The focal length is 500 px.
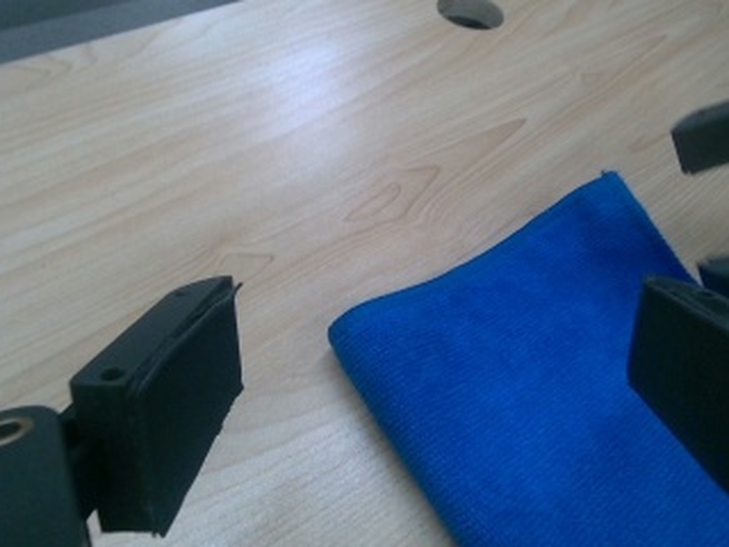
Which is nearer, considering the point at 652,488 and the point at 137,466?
the point at 137,466

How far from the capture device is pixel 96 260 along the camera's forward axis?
0.669ft

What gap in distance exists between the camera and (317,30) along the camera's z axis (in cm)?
31.6

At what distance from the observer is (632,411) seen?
18.4cm

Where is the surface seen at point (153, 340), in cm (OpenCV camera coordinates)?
(-3.0, 1.0, 7.2)

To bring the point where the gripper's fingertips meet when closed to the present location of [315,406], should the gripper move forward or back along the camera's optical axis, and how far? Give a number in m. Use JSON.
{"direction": "forward", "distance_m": 0.065}

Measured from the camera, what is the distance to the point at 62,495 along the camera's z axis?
0.165 ft

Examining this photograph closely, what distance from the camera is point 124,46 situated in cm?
28.7

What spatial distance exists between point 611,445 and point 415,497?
7.5 centimetres

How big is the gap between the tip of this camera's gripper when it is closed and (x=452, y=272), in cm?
9.6

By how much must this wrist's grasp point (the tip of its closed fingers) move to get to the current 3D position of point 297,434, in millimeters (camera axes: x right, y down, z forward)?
(-37, 48, 59)

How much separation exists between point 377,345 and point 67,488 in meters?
0.125

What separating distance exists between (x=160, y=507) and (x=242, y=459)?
0.336 feet

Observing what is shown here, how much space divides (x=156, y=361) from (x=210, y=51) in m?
0.274

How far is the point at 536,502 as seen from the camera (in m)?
0.163

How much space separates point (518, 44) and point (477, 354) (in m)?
0.244

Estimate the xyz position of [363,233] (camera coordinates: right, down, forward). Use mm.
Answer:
(0, -18, 225)

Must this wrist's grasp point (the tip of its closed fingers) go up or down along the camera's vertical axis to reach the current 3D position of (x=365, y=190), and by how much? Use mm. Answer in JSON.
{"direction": "up", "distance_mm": 48}

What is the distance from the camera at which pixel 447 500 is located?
0.505 feet

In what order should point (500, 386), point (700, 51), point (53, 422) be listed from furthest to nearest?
point (700, 51)
point (500, 386)
point (53, 422)

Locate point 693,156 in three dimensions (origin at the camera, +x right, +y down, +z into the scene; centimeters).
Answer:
(13.1, -4.7, 19.1)

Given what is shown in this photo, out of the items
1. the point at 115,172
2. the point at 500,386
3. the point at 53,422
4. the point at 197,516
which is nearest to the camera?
the point at 53,422

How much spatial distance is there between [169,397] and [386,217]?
172mm

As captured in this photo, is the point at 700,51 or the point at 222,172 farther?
the point at 700,51

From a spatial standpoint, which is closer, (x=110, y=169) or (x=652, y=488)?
(x=652, y=488)

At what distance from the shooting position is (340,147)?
0.256 metres

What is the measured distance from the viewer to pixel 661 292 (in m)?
0.085
